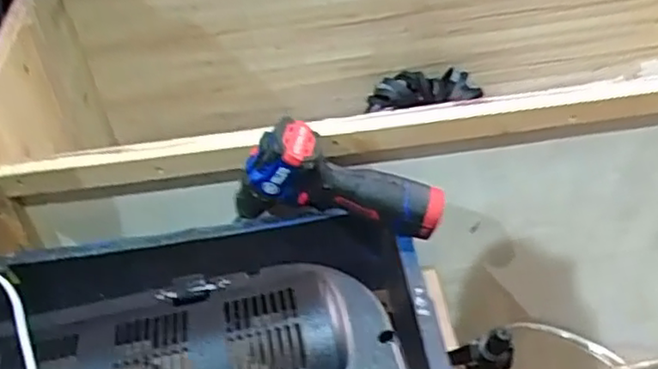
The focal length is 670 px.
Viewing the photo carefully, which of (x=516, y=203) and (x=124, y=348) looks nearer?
(x=124, y=348)

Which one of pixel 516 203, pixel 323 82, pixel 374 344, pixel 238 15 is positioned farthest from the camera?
pixel 323 82

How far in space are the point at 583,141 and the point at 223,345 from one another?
0.546 meters

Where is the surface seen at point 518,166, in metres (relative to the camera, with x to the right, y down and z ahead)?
(0.229, -0.021, 0.804)

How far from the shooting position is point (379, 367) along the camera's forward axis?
0.403 metres

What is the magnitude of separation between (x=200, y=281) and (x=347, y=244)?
334 mm

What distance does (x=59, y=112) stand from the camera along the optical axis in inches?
41.73

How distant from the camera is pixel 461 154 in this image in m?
0.780

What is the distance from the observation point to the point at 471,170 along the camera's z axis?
79.9 centimetres

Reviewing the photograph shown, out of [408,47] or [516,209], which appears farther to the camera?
[408,47]

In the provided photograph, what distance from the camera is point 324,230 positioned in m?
0.749

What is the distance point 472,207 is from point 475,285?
13.8 centimetres

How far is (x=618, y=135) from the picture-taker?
782 mm

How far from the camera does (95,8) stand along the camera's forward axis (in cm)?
122.8

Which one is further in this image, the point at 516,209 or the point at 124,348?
the point at 516,209

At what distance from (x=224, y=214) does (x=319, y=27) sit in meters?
0.628

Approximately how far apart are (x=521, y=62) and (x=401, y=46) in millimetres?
268

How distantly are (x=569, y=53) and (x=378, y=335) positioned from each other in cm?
118.3

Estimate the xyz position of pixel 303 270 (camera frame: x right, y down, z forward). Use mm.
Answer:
(-17, 59, 458)

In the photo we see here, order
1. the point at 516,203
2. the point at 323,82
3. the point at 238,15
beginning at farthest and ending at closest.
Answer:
the point at 323,82, the point at 238,15, the point at 516,203

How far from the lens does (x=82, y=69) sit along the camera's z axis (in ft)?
3.932

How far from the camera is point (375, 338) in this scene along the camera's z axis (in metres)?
0.417

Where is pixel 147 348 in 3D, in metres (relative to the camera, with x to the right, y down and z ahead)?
(-0.113, 0.102, 0.415)
